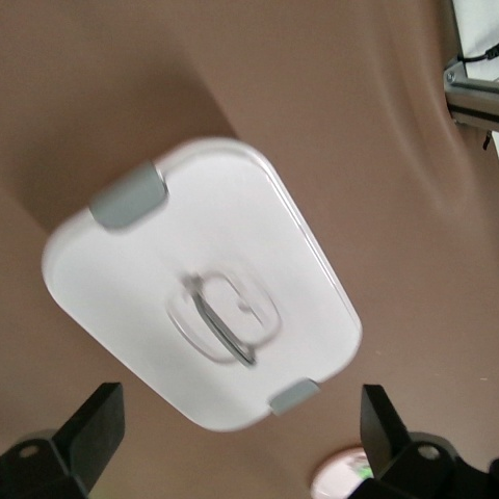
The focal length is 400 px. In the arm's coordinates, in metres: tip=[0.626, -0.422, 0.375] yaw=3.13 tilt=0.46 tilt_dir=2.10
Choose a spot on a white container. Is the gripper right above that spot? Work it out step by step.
White container: at (193, 269)
Spot straight below the gripper: (191, 212)
Gap right in the image ≈ -0.004 m
Gap up in the image ≈ -0.059 m
Image right, in the arm's axes = (cos(yaw), sin(yaw)) = (cos(3.13), sin(3.13)) = (-1.000, 0.012)
Image up, in the arm's axes = (-sin(yaw), cos(yaw)) = (-0.012, -1.000)
Move = gap right * image right + gap up * image up = -0.004 * (-1.000, 0.012) + (-0.059) * (-0.012, -1.000) = (0.005, 0.059) m
Target = tip + move = (0.626, -0.422) + (0.005, 0.059) = (0.631, -0.363) m
Distance to move = sqrt(0.005^2 + 0.059^2) = 0.059 m
Lined up (within 0.02 m)? 0.059 >= 0.02, so no
